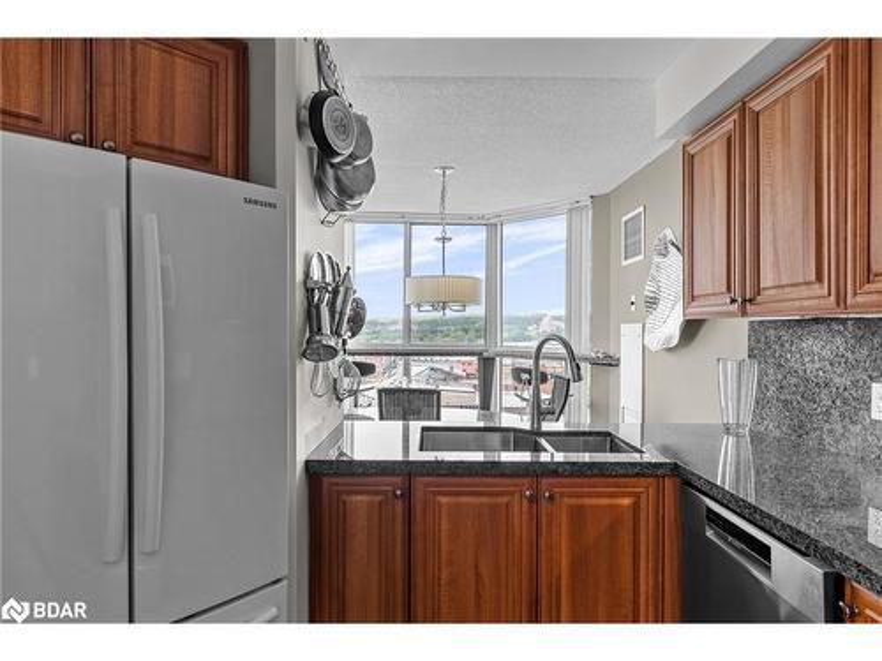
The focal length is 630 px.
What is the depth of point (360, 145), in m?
2.354
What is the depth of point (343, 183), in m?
2.364
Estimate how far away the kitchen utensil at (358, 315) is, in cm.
274.6
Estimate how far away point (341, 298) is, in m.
2.235
